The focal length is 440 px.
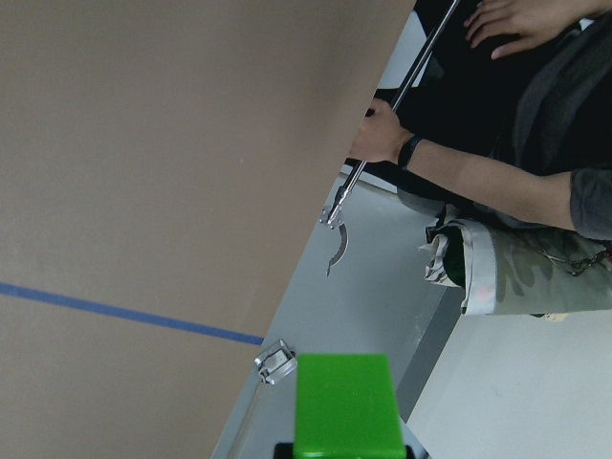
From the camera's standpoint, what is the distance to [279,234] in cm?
45.3

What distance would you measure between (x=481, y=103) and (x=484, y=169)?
179mm

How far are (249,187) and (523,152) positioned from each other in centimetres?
54.1

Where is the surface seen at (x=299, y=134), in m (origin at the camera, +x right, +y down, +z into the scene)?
(-0.007, -0.090, 0.426)

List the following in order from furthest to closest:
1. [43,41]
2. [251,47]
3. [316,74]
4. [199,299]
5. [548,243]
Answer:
[548,243], [199,299], [316,74], [251,47], [43,41]

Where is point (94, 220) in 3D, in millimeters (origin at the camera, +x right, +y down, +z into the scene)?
(-186, -7, 385)

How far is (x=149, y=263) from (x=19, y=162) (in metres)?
0.134

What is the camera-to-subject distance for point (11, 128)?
0.343 m

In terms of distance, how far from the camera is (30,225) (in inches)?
14.50

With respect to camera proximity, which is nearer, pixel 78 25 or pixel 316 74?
pixel 78 25

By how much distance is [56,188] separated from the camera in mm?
367

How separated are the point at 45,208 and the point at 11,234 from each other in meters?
0.034

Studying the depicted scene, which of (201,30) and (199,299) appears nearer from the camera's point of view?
(201,30)

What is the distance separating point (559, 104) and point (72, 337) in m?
0.740

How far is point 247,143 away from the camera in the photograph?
0.411m

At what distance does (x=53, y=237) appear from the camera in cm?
37.8

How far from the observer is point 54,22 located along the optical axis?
33.0 centimetres

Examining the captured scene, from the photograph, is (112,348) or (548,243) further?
(548,243)

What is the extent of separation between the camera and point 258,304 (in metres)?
0.470

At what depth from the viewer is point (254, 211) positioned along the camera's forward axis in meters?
0.435

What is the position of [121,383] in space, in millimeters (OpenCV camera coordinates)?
(-186, 156, 443)

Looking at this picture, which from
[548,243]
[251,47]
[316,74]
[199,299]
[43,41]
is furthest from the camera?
[548,243]

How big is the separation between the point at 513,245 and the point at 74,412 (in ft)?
2.514
